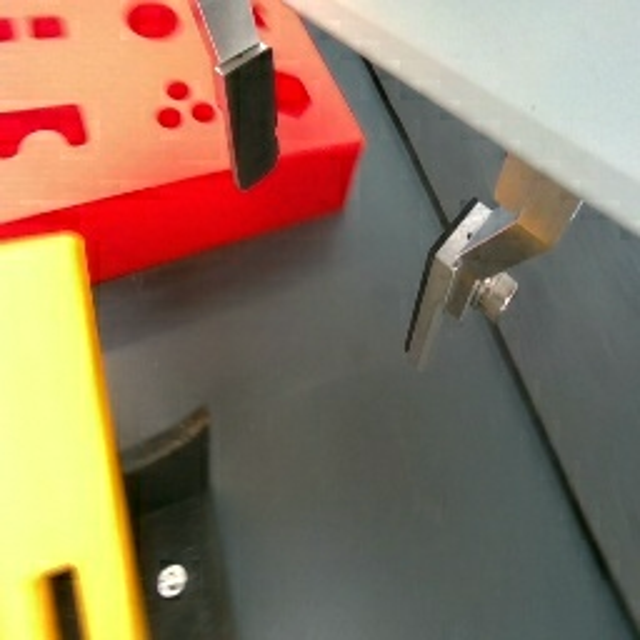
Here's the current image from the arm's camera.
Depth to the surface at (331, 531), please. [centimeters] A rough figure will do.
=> 20 cm
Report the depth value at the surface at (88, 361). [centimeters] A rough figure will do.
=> 12 cm
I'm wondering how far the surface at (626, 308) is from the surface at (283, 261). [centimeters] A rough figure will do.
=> 21 cm
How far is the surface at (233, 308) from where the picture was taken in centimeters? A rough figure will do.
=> 24 cm
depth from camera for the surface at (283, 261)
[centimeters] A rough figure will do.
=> 27 cm
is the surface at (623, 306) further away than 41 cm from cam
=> no
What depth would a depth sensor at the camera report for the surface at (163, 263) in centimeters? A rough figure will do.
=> 24 cm
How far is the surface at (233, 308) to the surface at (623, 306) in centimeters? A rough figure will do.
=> 24 cm
